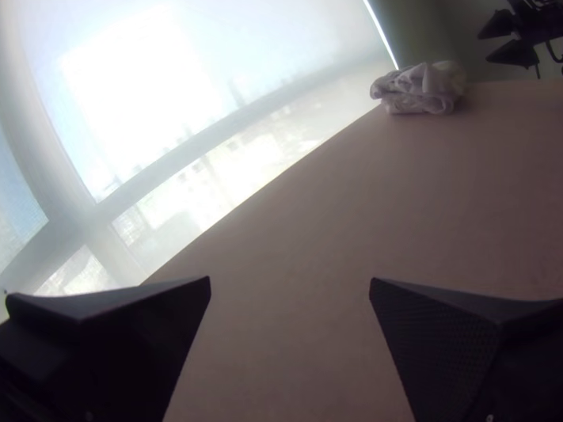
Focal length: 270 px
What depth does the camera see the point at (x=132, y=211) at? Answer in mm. Approx. 629 mm.
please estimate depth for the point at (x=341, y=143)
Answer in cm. Approx. 53.2 cm.
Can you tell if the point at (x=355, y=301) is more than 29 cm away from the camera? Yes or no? No.
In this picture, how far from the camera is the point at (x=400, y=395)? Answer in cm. Approx. 12.4 cm.
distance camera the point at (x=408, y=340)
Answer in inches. Approx. 2.9 in.
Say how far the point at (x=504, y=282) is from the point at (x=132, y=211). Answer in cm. Approx. 73.0 cm.
